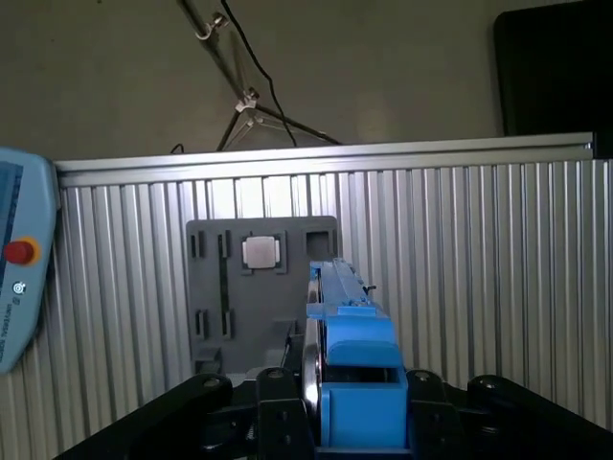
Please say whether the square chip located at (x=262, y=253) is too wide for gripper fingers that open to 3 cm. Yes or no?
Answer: yes
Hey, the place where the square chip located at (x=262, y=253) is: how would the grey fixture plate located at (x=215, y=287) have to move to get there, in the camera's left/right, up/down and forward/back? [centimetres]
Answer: right by 6.7, up by 4.8, back by 1.5
